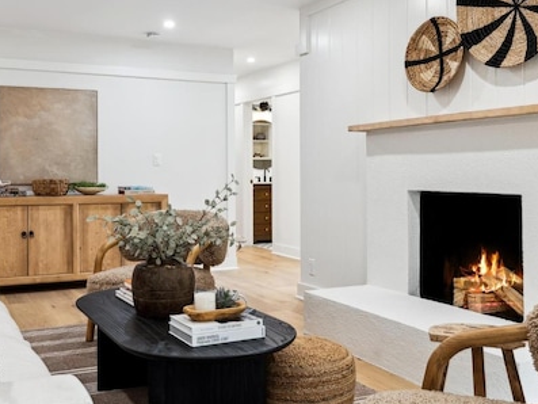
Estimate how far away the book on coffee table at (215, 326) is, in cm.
225.4
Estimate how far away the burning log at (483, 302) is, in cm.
329.1
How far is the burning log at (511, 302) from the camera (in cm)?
318.2
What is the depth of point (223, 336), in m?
2.232
